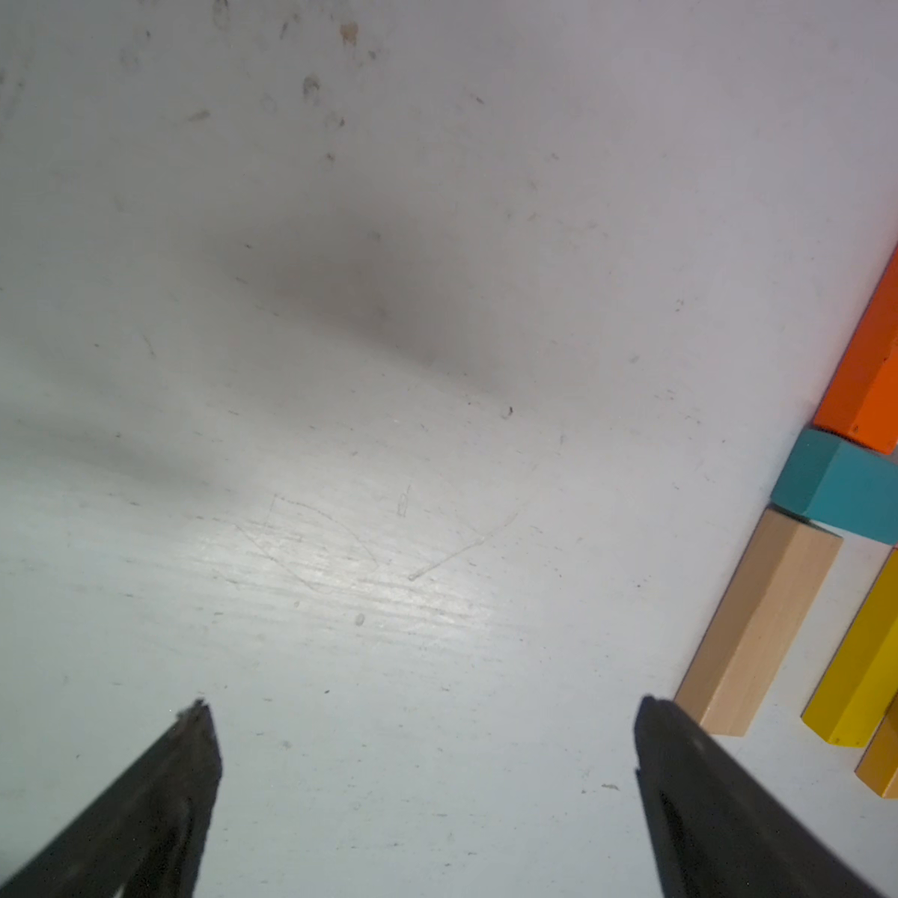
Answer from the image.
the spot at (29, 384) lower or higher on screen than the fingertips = higher
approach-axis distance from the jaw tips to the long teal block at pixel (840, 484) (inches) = 3.7
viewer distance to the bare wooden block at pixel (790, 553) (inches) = 7.4
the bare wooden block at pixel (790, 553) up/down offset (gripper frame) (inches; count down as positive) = 1.2
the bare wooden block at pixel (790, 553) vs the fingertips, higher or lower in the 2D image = higher
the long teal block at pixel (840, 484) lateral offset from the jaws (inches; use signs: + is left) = -5.8
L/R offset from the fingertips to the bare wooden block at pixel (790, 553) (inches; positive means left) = -5.2
